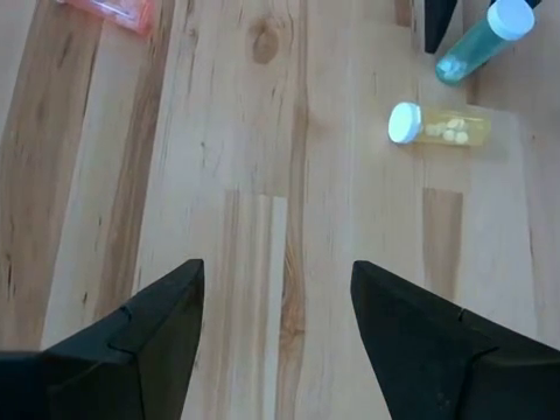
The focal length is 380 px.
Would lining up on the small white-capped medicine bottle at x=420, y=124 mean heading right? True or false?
true
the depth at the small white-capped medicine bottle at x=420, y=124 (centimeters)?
24.1 cm
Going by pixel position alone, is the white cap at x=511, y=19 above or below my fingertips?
above
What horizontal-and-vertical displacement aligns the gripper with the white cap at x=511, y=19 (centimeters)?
14.4 cm to the right / 8.8 cm up
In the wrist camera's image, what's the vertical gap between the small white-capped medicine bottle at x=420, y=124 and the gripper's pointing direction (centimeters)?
2.7 cm up
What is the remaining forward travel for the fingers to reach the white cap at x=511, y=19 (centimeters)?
15.2 cm
